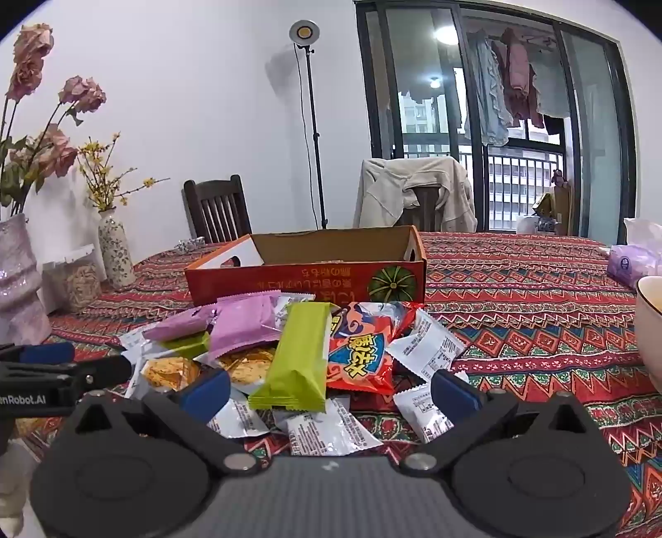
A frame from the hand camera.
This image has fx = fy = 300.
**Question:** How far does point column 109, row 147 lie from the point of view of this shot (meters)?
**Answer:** 0.621

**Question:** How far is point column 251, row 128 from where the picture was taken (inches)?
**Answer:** 57.6

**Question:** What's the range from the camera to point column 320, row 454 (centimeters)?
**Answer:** 17.6

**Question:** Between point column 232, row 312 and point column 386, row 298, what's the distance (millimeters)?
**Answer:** 179

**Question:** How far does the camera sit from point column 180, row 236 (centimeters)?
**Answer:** 100.3

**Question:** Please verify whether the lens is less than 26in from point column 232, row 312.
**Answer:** yes

